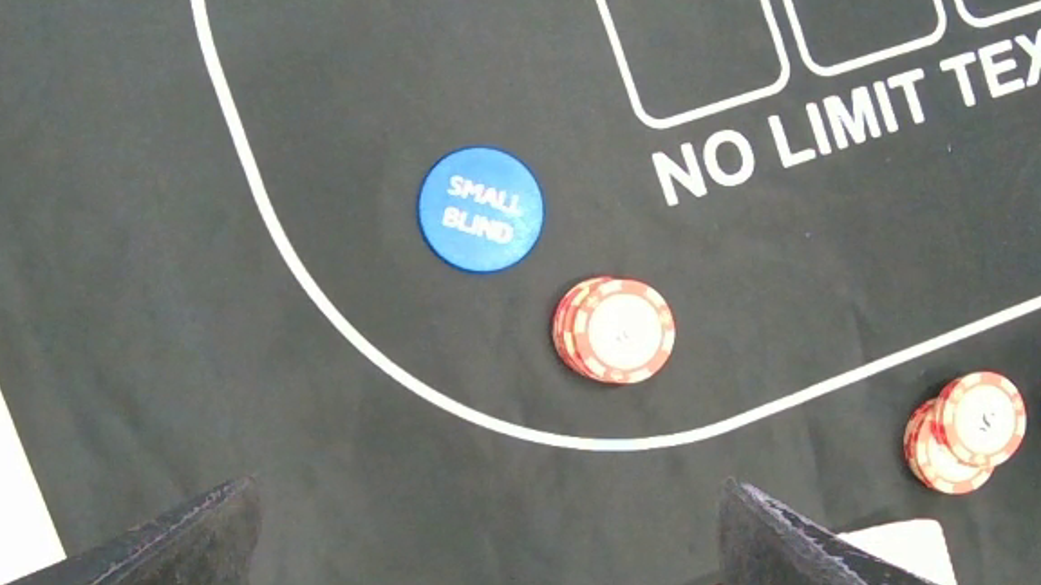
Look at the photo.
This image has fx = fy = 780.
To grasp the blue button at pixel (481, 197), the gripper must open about 48mm.
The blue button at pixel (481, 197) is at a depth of 300mm.
